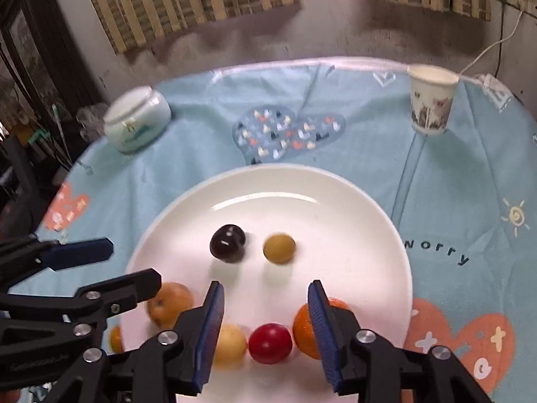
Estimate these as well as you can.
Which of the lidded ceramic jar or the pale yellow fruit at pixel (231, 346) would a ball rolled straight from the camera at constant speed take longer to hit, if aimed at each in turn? The lidded ceramic jar
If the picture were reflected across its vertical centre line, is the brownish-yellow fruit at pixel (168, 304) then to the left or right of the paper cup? Right
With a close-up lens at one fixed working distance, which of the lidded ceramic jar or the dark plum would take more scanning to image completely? The lidded ceramic jar
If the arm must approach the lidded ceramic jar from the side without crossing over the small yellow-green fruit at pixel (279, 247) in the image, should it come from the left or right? Left
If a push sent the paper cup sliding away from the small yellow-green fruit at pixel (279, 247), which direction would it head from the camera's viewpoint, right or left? Right
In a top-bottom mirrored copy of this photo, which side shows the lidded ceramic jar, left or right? Left
